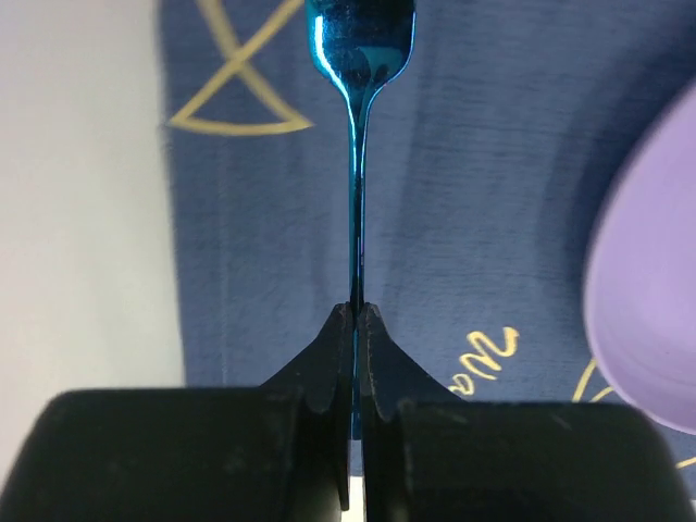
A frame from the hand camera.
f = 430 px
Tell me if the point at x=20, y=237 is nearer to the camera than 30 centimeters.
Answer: yep
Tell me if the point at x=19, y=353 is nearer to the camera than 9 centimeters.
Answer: nope
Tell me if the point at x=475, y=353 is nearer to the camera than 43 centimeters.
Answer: yep
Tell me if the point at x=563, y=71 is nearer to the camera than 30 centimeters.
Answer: yep
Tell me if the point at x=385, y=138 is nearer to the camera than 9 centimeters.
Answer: nope
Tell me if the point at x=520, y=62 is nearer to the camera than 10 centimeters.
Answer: nope
